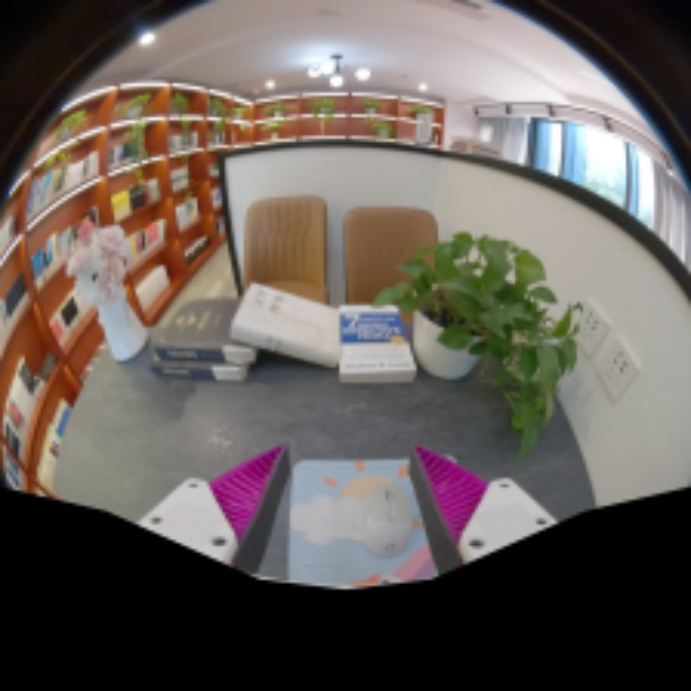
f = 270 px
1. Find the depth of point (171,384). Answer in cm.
47.6 centimeters.
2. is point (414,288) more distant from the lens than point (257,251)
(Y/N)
N.
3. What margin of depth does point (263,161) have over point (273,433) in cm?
67.1 centimeters.
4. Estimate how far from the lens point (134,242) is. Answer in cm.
148.2 centimeters.
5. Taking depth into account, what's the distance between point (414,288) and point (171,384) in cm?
51.2 centimeters.
